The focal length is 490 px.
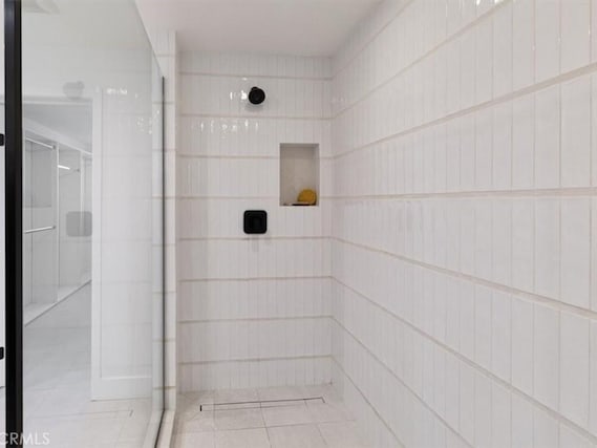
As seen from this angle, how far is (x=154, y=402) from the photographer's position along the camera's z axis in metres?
2.68

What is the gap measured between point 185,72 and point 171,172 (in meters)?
0.81

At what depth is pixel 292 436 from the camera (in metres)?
2.83

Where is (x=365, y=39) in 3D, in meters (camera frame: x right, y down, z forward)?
(0.39, -1.06, 2.79)

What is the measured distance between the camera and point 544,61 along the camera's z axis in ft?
4.12

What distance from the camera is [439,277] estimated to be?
1.89 metres

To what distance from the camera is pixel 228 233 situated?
11.5 feet

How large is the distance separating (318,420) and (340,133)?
1.89 metres

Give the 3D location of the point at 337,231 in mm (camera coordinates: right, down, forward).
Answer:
(276, 52, 3456)

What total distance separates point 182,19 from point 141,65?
2.44 ft

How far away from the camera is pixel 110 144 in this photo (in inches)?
61.2

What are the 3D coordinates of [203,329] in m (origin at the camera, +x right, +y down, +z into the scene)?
(-0.68, 0.76, 3.51)

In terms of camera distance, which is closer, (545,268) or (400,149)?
(545,268)

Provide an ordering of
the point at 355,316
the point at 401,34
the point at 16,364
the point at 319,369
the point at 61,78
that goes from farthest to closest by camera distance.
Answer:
the point at 319,369 → the point at 355,316 → the point at 401,34 → the point at 61,78 → the point at 16,364

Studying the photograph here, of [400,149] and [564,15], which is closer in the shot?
[564,15]

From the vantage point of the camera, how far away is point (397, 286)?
2333 mm

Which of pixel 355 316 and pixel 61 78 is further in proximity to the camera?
pixel 355 316

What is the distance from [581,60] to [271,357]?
9.66 feet

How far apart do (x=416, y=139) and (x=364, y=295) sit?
1.10 metres

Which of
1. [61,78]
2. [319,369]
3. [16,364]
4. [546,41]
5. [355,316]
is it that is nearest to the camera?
[16,364]

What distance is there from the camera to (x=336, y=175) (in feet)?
11.5

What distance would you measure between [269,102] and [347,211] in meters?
1.02

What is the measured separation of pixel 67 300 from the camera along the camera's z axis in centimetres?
113
